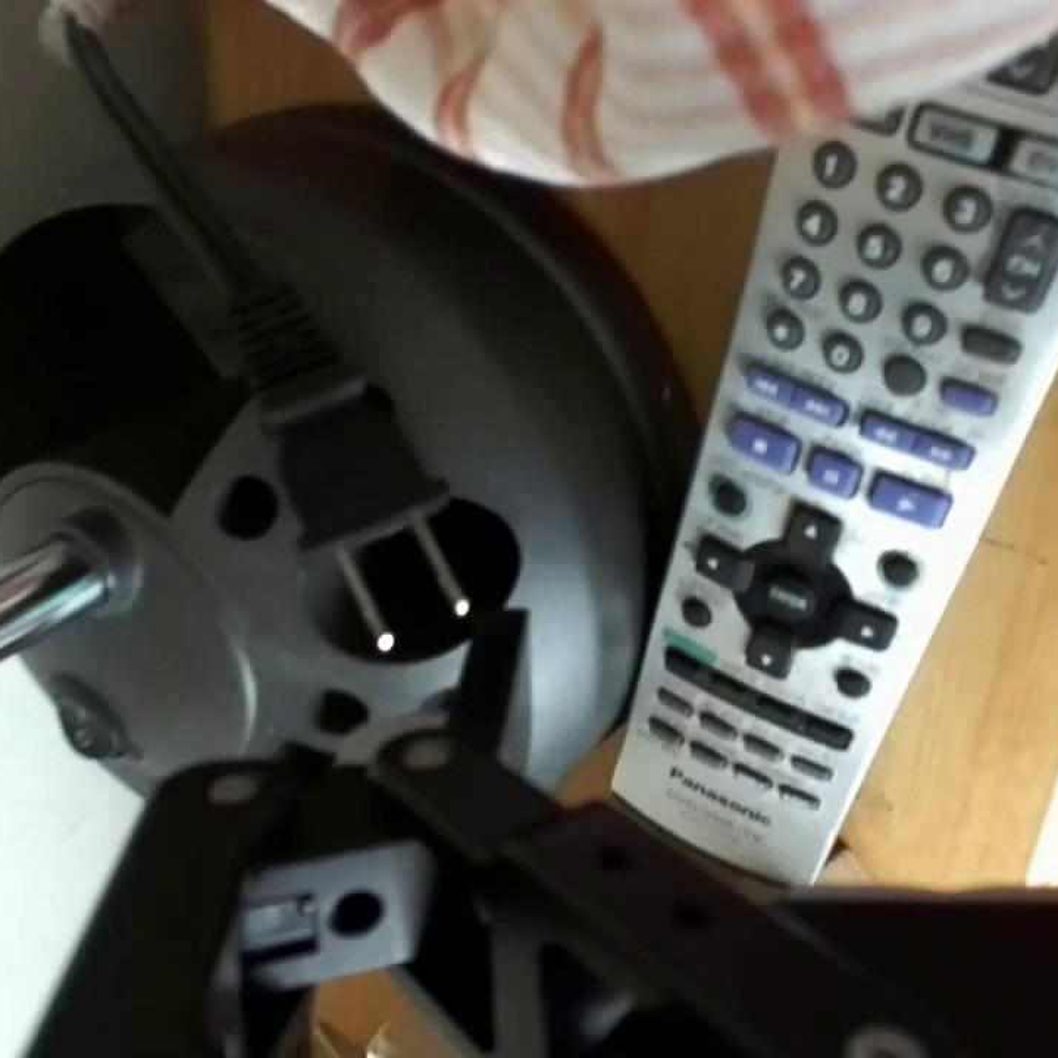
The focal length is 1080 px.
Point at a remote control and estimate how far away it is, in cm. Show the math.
Pixel: (945, 218)
Endpoints: (737, 320), (1017, 450)
Size in pixels = sqrt((1017 - 737)**2 + (450 - 320)**2) = 309 px
Real size ~ 5.0 cm
Depth = focal length * real size / size in pixels = 1080 * 5.0 / 309 = 17.5 cm
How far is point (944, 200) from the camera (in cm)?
16.0
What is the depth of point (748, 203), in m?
0.213
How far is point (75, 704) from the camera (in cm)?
21.8
